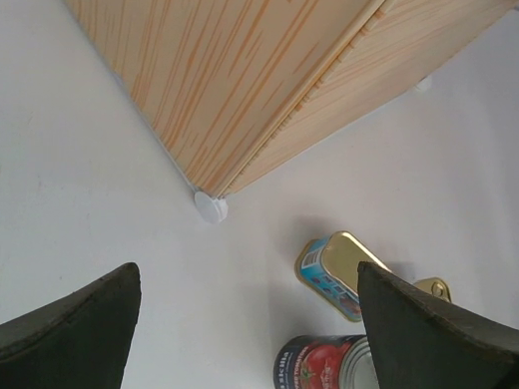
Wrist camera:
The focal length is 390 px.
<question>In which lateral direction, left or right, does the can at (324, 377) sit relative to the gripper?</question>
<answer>right</answer>
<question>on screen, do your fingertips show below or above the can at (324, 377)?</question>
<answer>above</answer>
